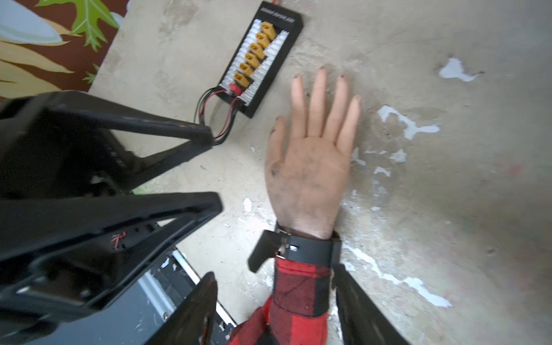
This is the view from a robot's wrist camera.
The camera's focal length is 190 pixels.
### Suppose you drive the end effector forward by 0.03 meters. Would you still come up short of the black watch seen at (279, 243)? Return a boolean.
true

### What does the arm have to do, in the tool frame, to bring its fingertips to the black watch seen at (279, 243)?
0.003 meters to the right, 0.050 meters down, 0.073 meters forward

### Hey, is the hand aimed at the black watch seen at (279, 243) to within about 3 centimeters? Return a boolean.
false

